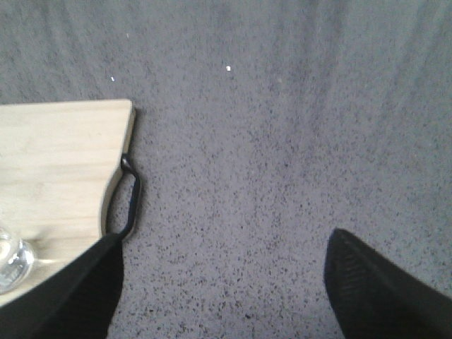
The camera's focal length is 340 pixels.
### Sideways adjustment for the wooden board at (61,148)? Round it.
Left by 0.17 m

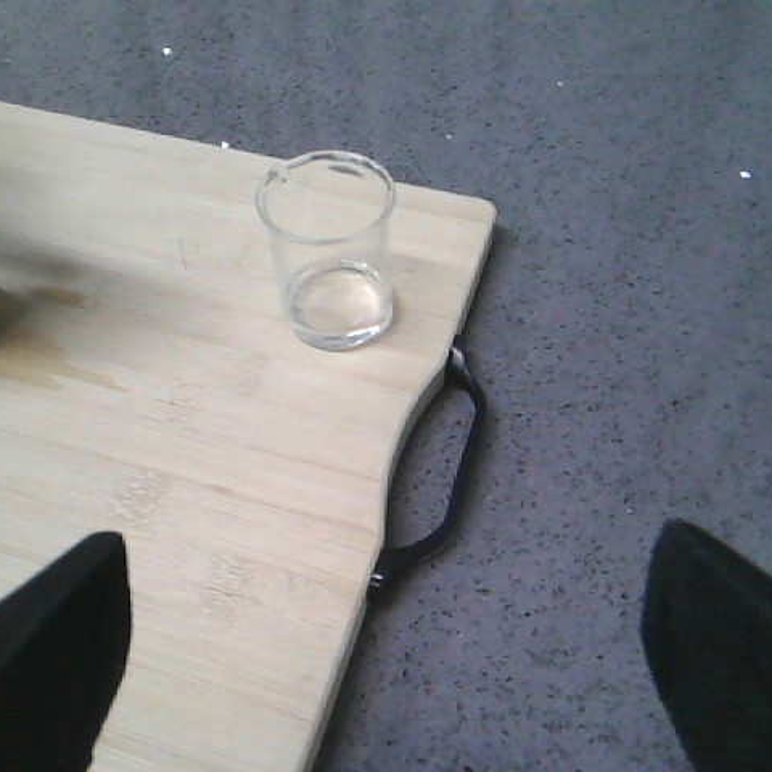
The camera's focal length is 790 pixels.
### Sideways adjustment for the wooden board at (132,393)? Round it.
Left by 0.10 m

